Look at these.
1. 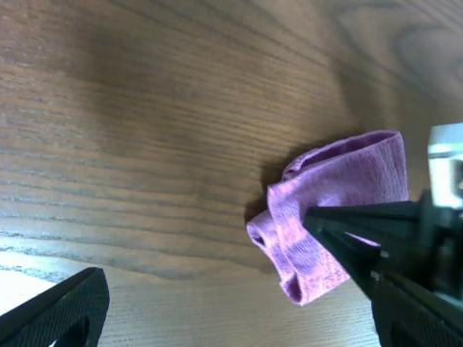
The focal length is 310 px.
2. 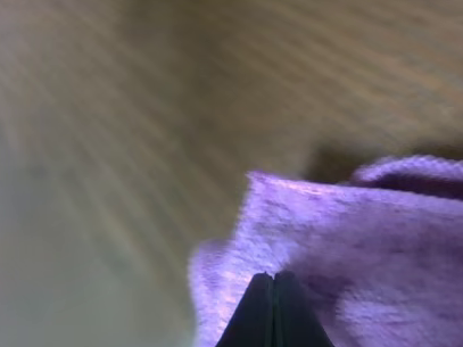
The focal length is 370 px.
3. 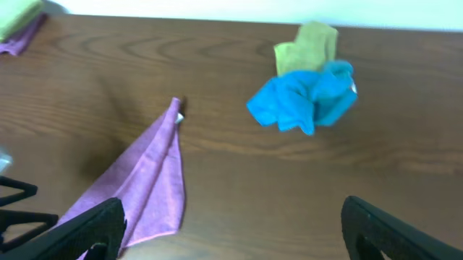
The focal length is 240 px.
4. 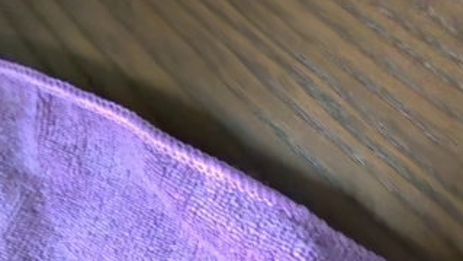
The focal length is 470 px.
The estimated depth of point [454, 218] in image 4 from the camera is 11.7 cm.
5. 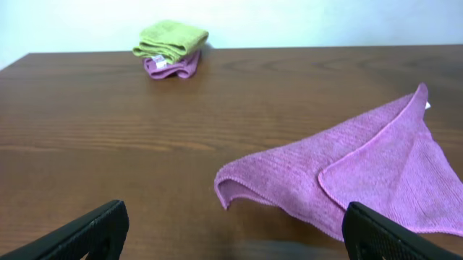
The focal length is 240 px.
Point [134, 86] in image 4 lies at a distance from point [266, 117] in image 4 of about 4.8 cm.
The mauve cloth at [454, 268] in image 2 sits 9.7 cm from the camera.
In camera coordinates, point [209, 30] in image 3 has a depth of 59.1 cm.
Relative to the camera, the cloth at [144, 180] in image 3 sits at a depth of 44.8 cm.
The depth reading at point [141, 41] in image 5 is 45.0 cm.
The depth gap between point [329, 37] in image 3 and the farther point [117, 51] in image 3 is 9.3 cm.
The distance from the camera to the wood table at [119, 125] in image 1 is 22.3 cm.
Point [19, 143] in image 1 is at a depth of 19.8 cm.
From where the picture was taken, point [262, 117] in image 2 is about 14.4 cm away.
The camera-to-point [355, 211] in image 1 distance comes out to 22.6 cm.
